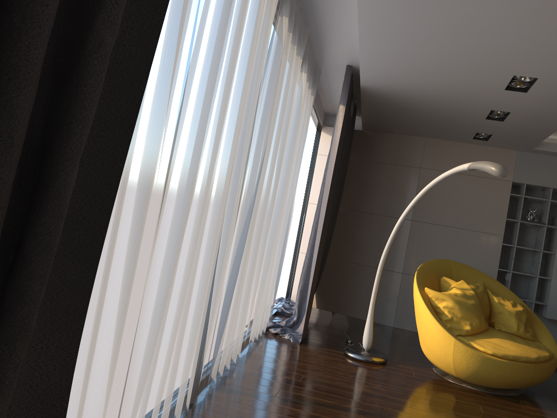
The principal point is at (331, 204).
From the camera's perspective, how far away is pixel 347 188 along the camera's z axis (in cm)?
654

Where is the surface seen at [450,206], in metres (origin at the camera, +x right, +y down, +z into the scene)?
(1.53, 0.02, 6.16)

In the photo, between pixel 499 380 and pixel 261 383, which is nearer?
pixel 261 383

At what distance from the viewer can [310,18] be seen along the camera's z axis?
374 centimetres

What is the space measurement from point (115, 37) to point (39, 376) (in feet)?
2.33

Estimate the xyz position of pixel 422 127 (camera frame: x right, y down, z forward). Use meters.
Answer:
(1.11, -0.93, 5.76)

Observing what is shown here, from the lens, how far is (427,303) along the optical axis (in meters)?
4.04

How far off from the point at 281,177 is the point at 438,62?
5.18ft

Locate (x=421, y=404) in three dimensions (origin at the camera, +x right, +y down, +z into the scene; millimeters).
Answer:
(633, 1406, 3367)

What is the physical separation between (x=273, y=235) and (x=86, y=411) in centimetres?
260

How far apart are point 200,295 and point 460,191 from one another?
176 inches

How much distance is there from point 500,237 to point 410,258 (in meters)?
1.15

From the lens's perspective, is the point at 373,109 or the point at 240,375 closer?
the point at 240,375

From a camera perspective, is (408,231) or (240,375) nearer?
(240,375)

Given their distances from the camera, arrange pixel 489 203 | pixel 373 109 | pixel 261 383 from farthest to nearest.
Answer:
pixel 489 203 → pixel 373 109 → pixel 261 383

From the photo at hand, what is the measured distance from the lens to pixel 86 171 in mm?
1046

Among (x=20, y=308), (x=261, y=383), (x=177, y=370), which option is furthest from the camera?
(x=261, y=383)

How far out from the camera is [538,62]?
3352 millimetres

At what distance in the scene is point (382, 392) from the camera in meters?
3.47

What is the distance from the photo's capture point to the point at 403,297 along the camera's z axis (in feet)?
20.2

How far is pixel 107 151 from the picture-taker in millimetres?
1070

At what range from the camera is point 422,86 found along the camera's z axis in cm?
430

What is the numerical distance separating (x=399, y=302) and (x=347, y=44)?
342cm
